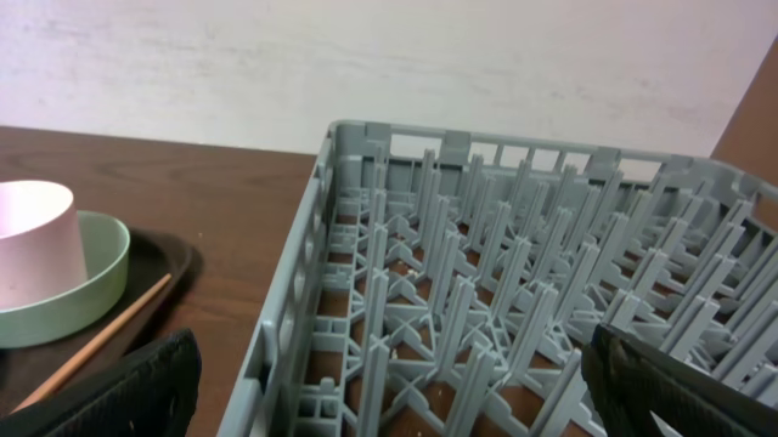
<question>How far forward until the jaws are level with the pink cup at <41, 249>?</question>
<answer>Only counting the approach direction, the pink cup at <41, 249> is forward of the fingertip plane by 14.2 cm.</answer>
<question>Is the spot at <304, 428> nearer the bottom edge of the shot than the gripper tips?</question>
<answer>Yes.</answer>
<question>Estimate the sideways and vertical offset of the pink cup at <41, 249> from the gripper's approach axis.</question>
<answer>The alignment correction needed for the pink cup at <41, 249> in the gripper frame is 21.8 cm left and 5.0 cm down.</answer>
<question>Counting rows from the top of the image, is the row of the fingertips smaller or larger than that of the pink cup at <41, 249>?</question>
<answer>The row number is larger for the fingertips.</answer>
